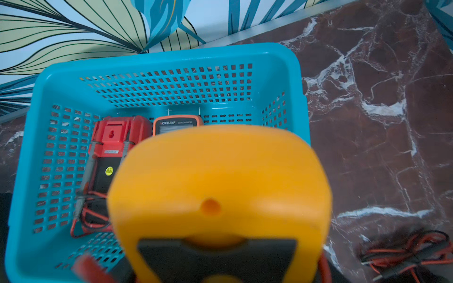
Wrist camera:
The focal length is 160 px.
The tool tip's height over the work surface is 7.1 inches.
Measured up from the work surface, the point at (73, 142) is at 2.5 inches.
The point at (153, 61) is 4.2 inches above the work surface.
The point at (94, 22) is 3.6 inches above the work surface.
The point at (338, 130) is 0.0 inches above the work surface.
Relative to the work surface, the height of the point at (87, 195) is 2.9 inches.
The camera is 11.1 inches above the work surface.
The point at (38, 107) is 4.2 inches above the work surface.
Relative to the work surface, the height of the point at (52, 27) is 4.1 inches.
